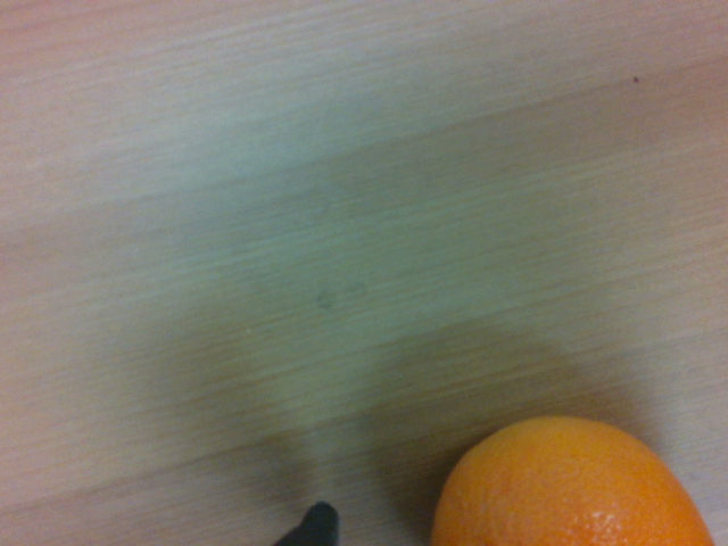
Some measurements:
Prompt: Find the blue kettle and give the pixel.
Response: This image doesn't seem to have a blue kettle in it.

Prompt: From the camera, how far is the tangerine located at (575, 484) (millimetres)? Reply in plain English.
Response: It's roughly 109 mm from the lens.

